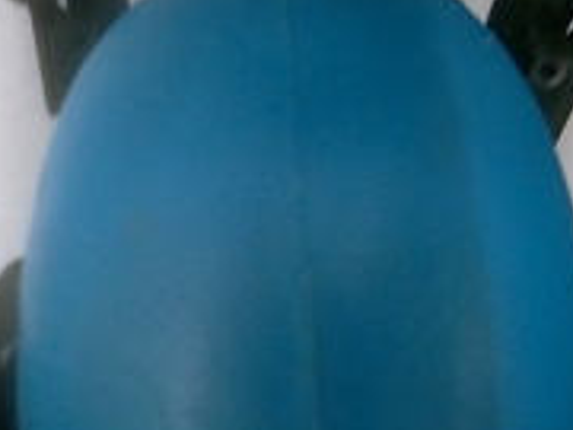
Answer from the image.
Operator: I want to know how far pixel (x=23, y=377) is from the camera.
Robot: ~68 mm
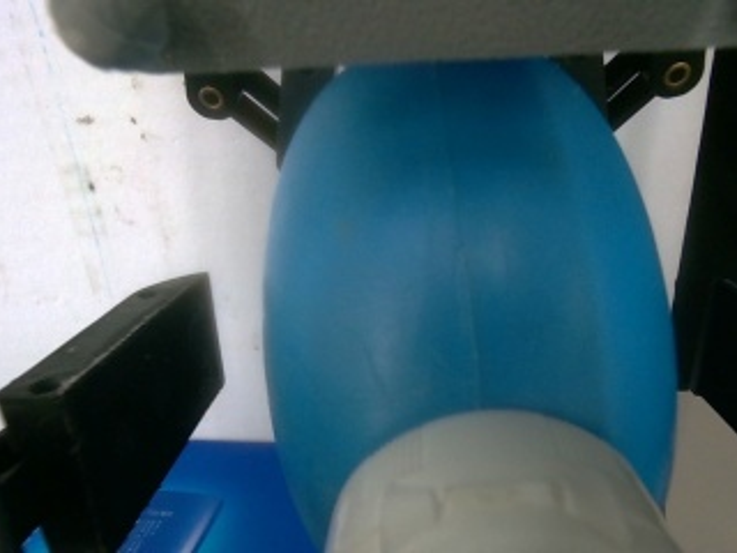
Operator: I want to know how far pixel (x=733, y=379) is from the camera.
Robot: ~81 mm
